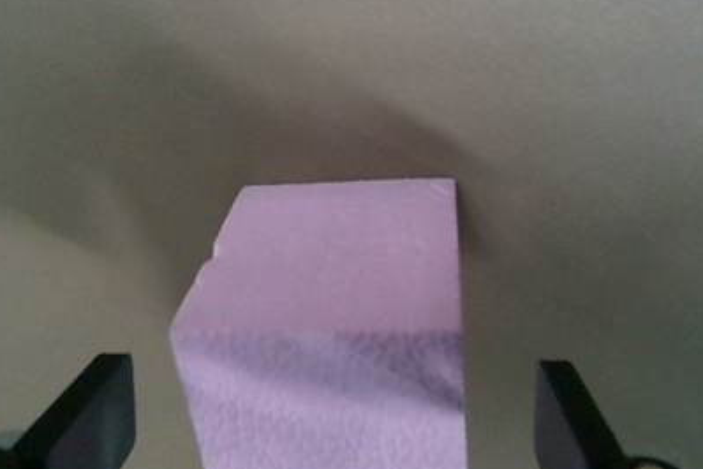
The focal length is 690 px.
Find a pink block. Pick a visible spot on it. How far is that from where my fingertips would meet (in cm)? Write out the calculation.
Where the fingertips would meet: at (336, 394), depth ≈ 16.4 cm
Pink block: at (316, 335), depth ≈ 13.5 cm
Ahead = object depth − fingertip depth = 13.5 − 16.4 = -2.9 cm
Right of the fingertips ≈ -0.2 cm
Down from the fingertips ≈ -2.3 cm
Total distance = √(ahead² + right² + down²) = √((-2.9)² + (-0.2)² + (-2.3)²) = 3.7 cm
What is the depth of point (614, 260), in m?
0.192
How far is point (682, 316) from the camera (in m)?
0.197
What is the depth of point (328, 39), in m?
0.174
